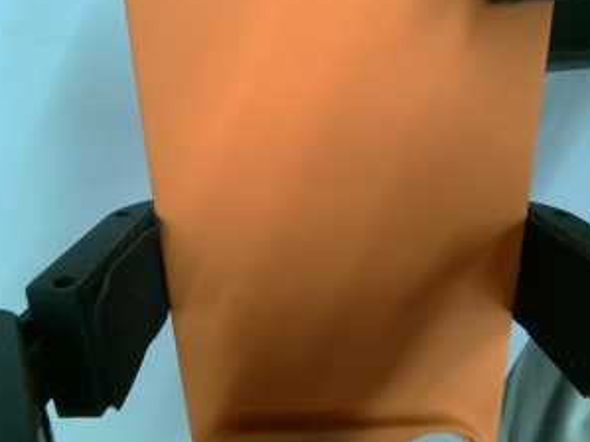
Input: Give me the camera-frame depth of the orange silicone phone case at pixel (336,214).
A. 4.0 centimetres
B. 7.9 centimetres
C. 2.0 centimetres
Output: B.
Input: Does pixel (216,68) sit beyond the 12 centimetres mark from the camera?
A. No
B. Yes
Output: A.
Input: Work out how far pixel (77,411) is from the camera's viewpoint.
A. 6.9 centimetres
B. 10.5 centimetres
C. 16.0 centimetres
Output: A.
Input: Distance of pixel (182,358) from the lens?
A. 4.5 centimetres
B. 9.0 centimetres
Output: B.
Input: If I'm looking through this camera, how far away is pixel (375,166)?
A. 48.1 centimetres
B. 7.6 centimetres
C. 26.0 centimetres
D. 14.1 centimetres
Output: B.
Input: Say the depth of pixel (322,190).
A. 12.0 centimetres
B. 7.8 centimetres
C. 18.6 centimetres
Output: B.
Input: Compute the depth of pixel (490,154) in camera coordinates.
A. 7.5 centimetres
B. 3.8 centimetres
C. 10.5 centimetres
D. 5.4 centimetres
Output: A.
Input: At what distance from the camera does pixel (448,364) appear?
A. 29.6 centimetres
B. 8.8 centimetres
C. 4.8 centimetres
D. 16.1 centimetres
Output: B.
